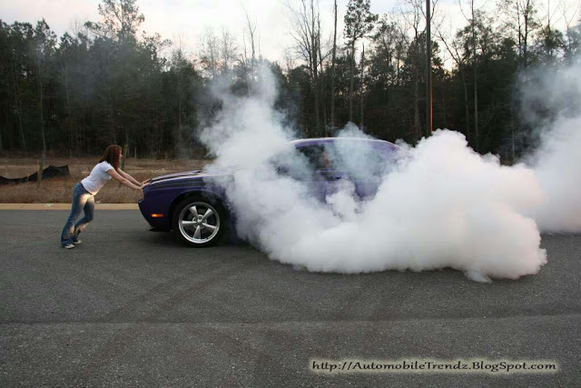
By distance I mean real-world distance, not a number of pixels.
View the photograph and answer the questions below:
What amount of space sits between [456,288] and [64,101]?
52.5 m

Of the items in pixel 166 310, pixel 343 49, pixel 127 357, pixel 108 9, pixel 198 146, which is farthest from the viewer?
pixel 108 9

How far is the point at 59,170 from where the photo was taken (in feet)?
50.4

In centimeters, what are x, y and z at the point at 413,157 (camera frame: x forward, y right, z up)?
(489, 152, 45)

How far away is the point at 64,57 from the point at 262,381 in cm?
5151

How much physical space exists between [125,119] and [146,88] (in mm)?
8751

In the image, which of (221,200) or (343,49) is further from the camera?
(343,49)

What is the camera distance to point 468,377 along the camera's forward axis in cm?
233

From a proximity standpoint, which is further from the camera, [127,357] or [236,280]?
[236,280]

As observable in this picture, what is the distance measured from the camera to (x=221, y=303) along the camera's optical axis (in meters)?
3.42

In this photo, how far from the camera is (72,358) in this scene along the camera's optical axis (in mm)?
2494

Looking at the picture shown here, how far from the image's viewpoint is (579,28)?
11.2 m

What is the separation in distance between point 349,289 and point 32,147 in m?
53.9

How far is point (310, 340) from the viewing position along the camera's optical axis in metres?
2.75

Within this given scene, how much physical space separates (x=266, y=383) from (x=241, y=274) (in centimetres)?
196

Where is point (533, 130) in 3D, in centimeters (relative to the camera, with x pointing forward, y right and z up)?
(905, 554, 145)

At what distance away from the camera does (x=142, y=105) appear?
34.7 meters

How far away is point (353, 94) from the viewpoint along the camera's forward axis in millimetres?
21297

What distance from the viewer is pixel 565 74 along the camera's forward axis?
30.3 feet

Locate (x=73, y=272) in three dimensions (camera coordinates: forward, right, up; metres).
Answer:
(4.29, -2.34, -0.84)

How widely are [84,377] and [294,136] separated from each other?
4422mm

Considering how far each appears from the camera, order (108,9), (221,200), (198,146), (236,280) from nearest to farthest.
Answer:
(236,280)
(221,200)
(198,146)
(108,9)

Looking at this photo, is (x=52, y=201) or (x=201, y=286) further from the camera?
(x=52, y=201)
